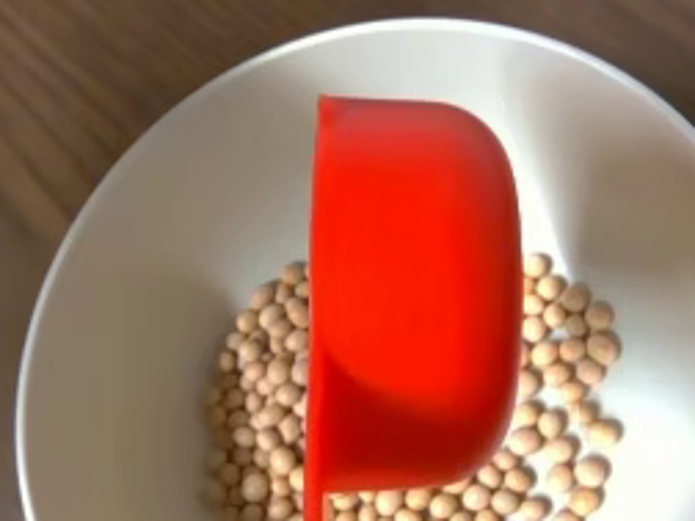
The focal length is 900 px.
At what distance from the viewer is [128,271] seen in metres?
0.233

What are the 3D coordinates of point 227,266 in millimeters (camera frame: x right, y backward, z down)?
(-35, -257, 2)

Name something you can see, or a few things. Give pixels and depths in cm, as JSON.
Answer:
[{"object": "bowl", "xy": [122, 318], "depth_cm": 23.4}, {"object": "beans", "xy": [539, 494], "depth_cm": 22.7}, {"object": "red scoop", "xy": [415, 285], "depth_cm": 10.5}]

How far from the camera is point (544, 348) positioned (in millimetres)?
238

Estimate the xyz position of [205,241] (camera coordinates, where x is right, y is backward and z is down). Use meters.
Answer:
(-0.040, -0.249, -0.005)

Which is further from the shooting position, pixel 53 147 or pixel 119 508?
pixel 53 147

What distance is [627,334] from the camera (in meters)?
0.232

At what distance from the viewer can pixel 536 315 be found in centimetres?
24.2

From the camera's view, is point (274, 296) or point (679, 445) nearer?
point (679, 445)

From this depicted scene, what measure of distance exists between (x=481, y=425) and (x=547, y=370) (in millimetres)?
135

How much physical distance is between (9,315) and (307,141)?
0.168 meters

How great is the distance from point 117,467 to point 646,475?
0.132 meters

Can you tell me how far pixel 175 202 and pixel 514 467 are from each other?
0.368 ft

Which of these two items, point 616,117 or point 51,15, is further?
point 51,15

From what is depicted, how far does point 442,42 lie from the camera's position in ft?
0.701

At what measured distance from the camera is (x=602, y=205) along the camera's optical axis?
0.219m

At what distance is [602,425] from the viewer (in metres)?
0.227

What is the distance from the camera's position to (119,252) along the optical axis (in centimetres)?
23.0
